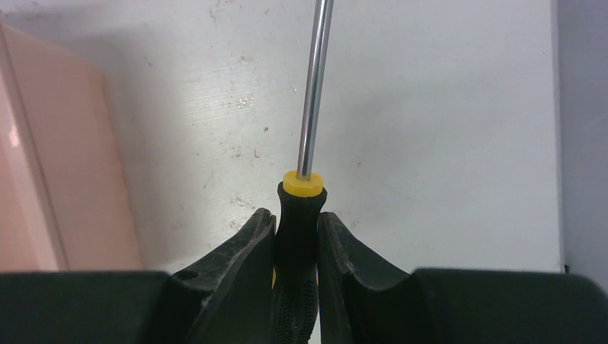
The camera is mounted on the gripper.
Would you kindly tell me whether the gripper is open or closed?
Closed around an object
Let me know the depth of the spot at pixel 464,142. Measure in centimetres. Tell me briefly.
Roughly 33.9 centimeters from the viewpoint.
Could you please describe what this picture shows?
A black gripper holds a screwdriver with a black and yellow handle above a scuffed white surface, with a pale pink object at the left.
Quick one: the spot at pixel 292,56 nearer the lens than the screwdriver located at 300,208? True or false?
false
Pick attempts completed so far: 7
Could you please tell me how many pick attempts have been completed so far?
7 pick attempts
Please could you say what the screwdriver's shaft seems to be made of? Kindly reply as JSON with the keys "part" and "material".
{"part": "shaft", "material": "metal"}
